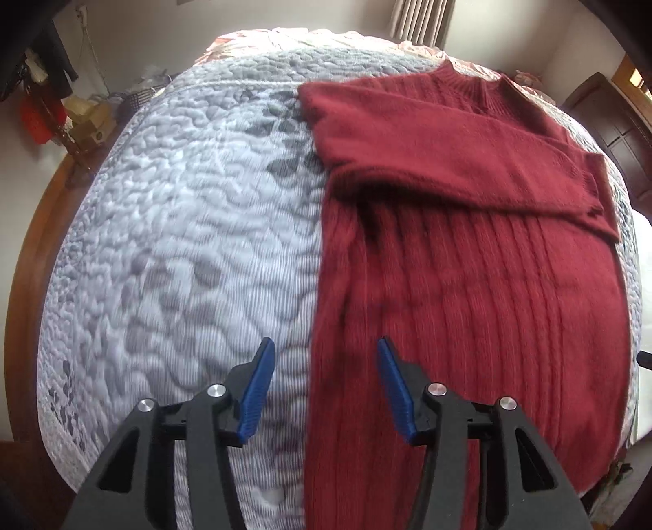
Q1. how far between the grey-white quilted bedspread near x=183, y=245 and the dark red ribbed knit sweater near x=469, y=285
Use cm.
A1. Somewhere around 19.8 cm.

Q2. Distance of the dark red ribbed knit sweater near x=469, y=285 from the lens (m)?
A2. It's about 0.156 m away.

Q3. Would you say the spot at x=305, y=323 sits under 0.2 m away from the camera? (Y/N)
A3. Y.

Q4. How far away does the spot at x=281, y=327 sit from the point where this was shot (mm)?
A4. Around 140 mm.

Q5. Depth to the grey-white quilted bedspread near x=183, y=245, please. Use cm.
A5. Roughly 14.7 cm.

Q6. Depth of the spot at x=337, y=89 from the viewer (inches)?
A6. The depth is 8.6 in.

